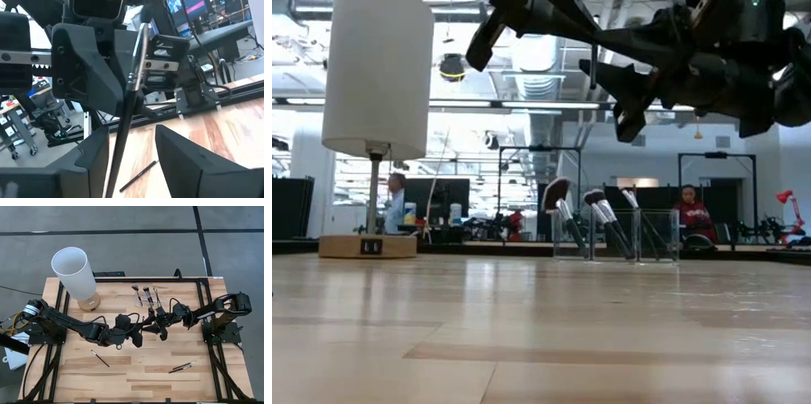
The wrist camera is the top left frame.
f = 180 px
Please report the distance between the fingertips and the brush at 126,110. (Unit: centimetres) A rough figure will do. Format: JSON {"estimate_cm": 2}
